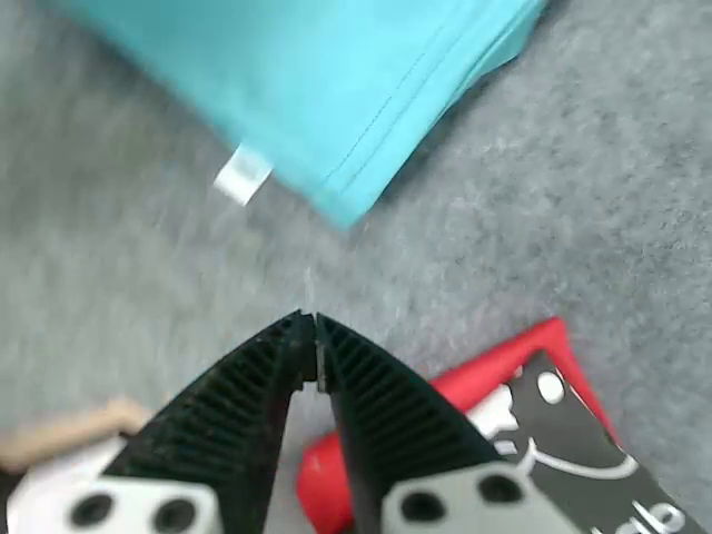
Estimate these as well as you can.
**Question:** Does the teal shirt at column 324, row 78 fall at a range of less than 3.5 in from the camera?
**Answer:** no

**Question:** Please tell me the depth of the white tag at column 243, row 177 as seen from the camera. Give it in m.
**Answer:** 0.204 m

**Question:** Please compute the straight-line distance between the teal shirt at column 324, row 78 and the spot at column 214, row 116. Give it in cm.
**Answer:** 4.5 cm

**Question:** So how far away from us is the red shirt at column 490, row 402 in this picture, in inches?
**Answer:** 8.5 in

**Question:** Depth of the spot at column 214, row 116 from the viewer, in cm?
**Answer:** 19.5 cm

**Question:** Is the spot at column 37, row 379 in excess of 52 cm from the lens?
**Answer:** no

